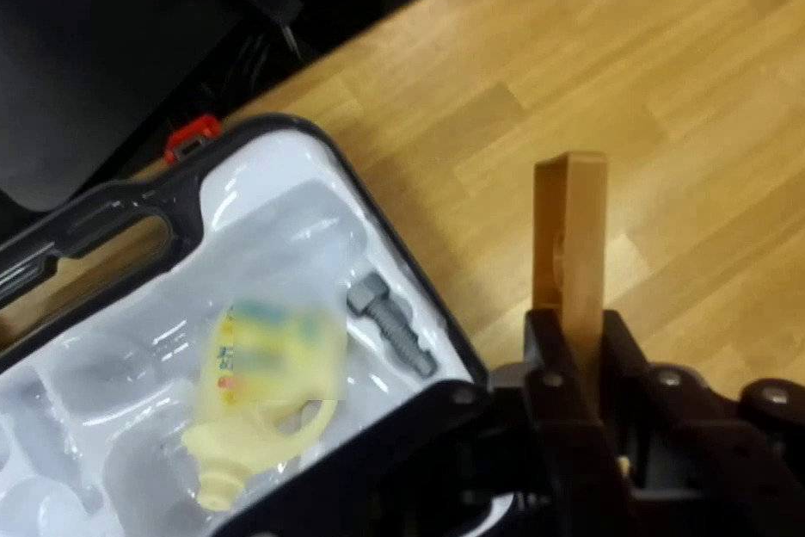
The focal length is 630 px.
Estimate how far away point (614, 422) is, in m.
0.145
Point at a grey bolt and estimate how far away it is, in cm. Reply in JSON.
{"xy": [372, 305], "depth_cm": 29.6}
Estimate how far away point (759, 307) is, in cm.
35.5
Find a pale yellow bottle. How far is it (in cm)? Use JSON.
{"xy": [273, 363], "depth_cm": 27.8}
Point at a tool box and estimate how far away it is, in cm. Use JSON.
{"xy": [55, 473], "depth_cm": 27.8}
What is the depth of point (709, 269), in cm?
35.6
